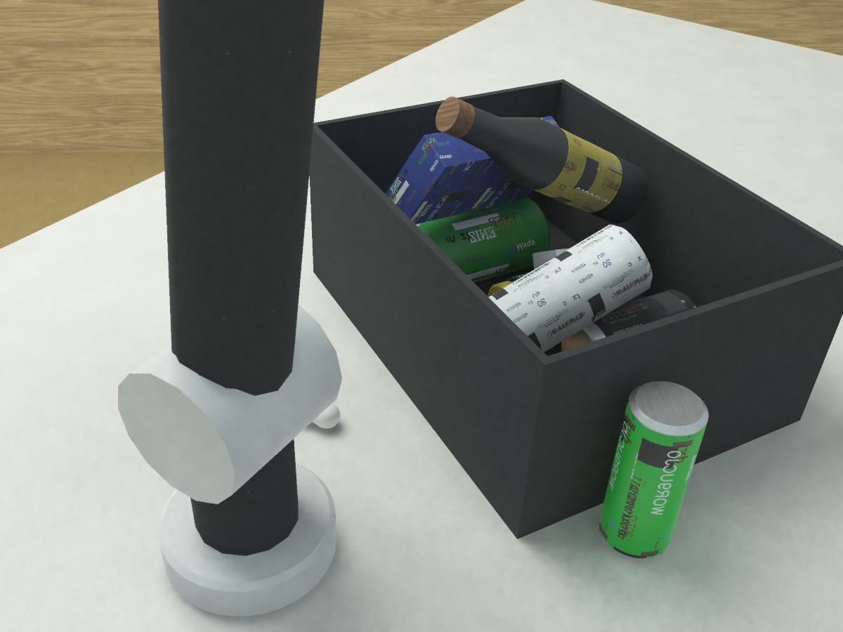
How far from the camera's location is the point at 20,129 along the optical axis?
10.157 feet

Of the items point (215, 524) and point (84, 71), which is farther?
point (84, 71)

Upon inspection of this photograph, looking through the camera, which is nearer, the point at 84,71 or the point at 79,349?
the point at 79,349

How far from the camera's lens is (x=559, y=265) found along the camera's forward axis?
2.411ft

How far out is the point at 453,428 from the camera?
0.711 m

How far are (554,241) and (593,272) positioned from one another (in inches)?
11.18

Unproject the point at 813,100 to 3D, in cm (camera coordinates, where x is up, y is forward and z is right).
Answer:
(34.1, 138.6, 62.2)

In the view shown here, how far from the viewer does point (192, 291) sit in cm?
46.1

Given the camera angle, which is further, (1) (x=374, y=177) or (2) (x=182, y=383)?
(1) (x=374, y=177)

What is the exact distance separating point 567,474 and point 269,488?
0.219 m

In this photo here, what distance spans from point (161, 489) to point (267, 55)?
1.377ft

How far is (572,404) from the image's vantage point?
596mm

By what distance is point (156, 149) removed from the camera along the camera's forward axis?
3.191 metres

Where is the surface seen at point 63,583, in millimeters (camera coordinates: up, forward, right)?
(-187, 611, -250)

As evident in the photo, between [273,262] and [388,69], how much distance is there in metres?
1.042

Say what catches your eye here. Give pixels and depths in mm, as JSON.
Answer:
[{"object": "jar", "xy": [577, 286], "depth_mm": 723}, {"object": "can", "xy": [652, 468], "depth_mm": 589}]

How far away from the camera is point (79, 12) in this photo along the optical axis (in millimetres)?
2882

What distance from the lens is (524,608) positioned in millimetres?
609
